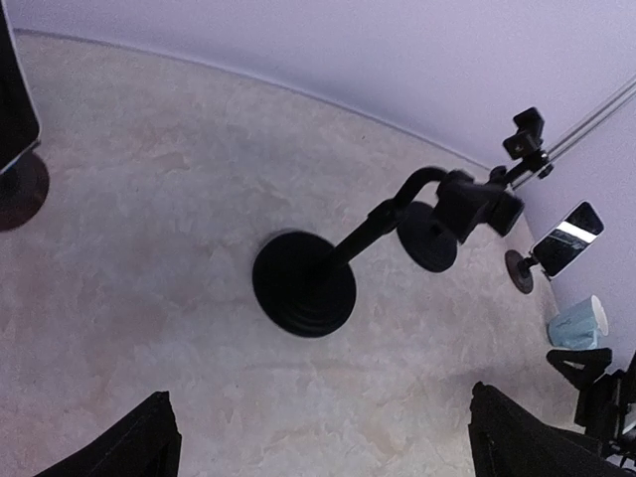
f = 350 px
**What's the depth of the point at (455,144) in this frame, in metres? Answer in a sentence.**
The camera sees the point at (455,144) at a depth of 0.72 m.

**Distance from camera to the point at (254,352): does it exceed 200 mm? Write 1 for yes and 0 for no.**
1

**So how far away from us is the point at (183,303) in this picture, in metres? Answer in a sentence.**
The estimated depth of the point at (183,303) from the camera is 0.29 m.

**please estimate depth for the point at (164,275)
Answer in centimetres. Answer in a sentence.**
Relative to the camera, the point at (164,275) sits at a depth of 29 cm.

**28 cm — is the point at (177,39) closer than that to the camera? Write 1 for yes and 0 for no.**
0

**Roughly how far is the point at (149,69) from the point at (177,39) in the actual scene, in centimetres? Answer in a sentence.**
As the crow flies, the point at (149,69) to the point at (177,39) is 8 cm.

